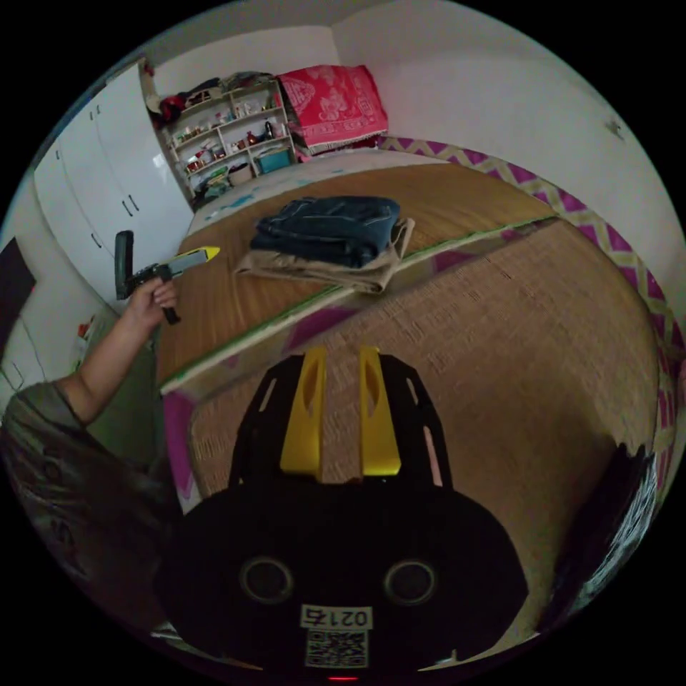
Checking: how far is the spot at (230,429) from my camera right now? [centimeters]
about 31.7 cm
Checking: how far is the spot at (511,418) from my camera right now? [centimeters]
about 26.4 cm
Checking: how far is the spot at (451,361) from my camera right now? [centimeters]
about 33.3 cm
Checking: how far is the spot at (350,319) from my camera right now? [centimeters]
about 40.6 cm
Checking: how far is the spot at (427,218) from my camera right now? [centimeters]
about 60.2 cm
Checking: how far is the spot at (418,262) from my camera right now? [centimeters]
about 47.5 cm
